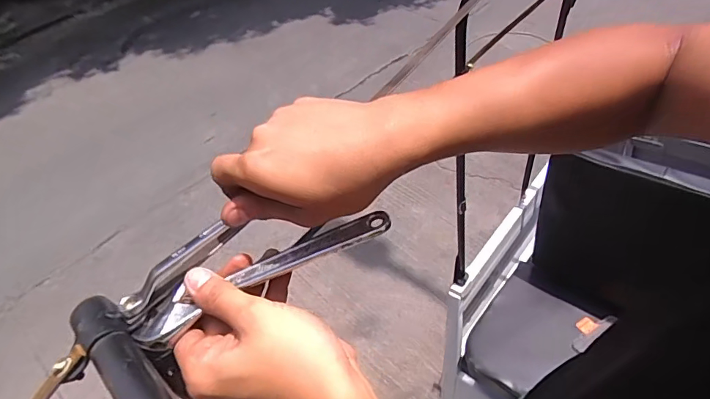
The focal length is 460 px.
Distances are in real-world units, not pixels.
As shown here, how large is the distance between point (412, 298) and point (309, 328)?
210.7cm

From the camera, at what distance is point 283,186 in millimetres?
299

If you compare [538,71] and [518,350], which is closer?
[538,71]

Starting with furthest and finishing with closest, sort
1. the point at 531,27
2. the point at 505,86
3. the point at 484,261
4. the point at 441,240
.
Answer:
1. the point at 441,240
2. the point at 484,261
3. the point at 531,27
4. the point at 505,86

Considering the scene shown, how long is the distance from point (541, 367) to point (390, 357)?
1134mm

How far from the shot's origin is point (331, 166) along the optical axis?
29.5cm

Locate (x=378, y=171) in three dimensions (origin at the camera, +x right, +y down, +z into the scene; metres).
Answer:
(0.016, -0.018, 0.296)

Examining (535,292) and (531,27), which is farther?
(535,292)

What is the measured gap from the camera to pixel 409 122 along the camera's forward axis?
0.297 meters

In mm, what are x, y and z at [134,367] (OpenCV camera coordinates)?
(-131, 101, 292)

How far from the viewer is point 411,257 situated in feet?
7.976

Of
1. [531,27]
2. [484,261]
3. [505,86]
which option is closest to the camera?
[505,86]

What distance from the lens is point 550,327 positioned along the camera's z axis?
1204mm

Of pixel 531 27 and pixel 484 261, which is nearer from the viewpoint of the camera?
pixel 531 27

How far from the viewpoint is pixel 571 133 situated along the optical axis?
33.1 cm

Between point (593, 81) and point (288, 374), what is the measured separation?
0.281 metres

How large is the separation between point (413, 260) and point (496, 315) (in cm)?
117.8

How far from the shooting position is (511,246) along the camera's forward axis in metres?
1.373

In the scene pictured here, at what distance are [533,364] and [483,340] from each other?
0.452ft

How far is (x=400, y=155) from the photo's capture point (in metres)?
0.292

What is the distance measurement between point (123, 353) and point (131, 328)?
0.026 metres

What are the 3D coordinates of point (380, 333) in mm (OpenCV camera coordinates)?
(131, 658, 2278)

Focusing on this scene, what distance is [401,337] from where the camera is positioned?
7.374 feet
